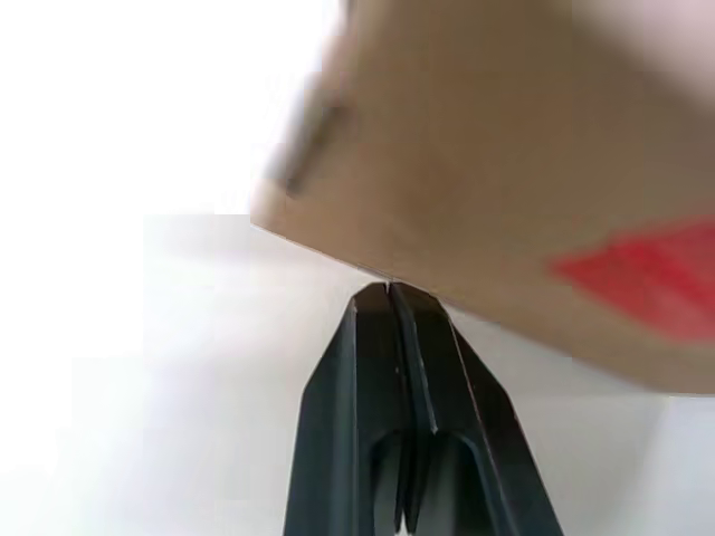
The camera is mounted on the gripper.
### If I'm looking through this camera, how far away is point (453, 335) in m?
About 0.072m

### Let me know the depth of point (522, 40). Measure in m.
About 0.057m

### From this vantage point, how far off is point (439, 26) in m?
About 0.063m

### How far back from the lens is point (402, 399) in m?
About 0.062m

### What's the camera's distance to point (467, 348) in m?
About 0.071m

### What is the depth value of point (406, 505) in m?
About 0.065m

### Estimate depth: point (509, 55). Measure in m.
About 0.061m

### Distance from point (522, 40) to point (406, 505) in m?
About 0.067m

